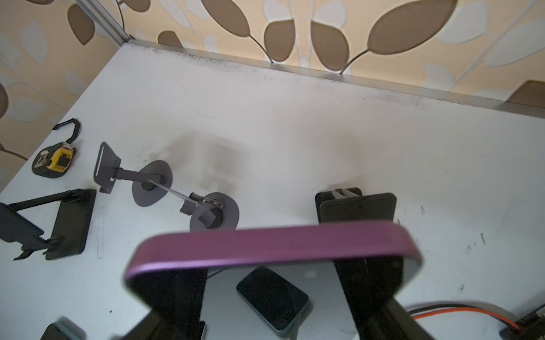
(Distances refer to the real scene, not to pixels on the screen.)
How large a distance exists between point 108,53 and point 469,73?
2.962ft

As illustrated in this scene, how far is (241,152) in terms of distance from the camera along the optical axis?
14.07 inches

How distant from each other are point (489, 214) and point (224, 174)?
394mm

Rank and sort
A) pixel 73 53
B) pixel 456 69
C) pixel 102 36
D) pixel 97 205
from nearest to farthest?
pixel 456 69 → pixel 97 205 → pixel 73 53 → pixel 102 36

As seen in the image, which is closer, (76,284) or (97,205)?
(76,284)

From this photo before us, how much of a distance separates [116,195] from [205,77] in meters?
0.298

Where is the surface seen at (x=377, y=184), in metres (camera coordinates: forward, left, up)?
(0.294, -0.150, -0.028)

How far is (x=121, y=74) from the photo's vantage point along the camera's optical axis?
51.1 cm

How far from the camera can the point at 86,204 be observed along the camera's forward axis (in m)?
0.365

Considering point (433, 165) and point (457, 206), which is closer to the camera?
point (457, 206)

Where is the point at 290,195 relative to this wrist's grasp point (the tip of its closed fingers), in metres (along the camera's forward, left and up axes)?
(0.217, -0.019, 0.003)

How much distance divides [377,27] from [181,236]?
1.265 ft

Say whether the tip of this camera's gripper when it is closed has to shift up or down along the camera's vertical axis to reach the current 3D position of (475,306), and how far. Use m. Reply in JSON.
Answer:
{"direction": "down", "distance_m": 0.105}

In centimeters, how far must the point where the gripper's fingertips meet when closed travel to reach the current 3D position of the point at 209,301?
4.1

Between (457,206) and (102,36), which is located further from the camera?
(102,36)

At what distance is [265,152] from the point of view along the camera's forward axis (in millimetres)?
349

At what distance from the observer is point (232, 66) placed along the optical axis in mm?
445

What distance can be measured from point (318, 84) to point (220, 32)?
0.256 meters

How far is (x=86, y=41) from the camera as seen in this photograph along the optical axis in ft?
1.770

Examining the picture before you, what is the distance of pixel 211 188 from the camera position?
0.341 m

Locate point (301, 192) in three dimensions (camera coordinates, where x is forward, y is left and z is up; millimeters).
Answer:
(310, -35, -43)

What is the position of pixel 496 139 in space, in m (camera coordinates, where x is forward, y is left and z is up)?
(0.287, -0.328, 0.035)

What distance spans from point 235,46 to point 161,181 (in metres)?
0.332

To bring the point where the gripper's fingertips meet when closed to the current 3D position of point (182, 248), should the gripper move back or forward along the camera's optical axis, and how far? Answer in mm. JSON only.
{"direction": "back", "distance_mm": 53}

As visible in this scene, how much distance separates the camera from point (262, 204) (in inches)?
12.36

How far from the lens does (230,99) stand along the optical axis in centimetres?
41.1

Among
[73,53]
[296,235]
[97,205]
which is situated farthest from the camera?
[73,53]
